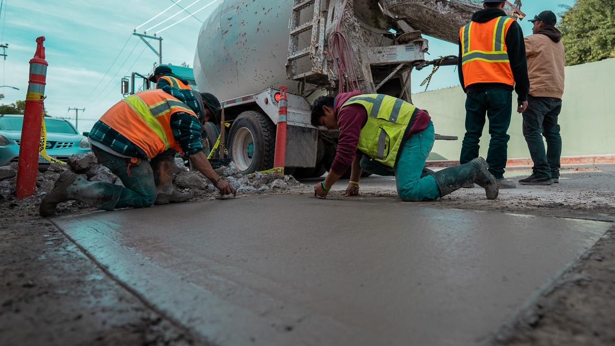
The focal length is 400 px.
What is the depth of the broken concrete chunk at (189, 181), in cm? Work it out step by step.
Edges: (174, 181), (207, 182)
Physical span ~ 33.6 cm
Apparent span = sqrt((207 - 174)**2 + (182 - 181)**2) = 33 px
Distance = focal length * physical span / apparent span = 400 * 33.6 / 33 = 407.3 cm
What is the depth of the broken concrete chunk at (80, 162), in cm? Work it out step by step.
Edges: (69, 168), (95, 156)
Physical span ~ 29.1 cm
Apparent span = sqrt((95 - 69)**2 + (168 - 156)**2) = 29 px
Distance = focal length * physical span / apparent span = 400 * 29.1 / 29 = 401.4 cm
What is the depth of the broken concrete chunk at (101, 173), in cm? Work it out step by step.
Edges: (85, 174), (116, 177)
Physical span ~ 32.6 cm
Apparent span = sqrt((116 - 85)**2 + (177 - 174)**2) = 31 px
Distance = focal length * physical span / apparent span = 400 * 32.6 / 31 = 420.6 cm
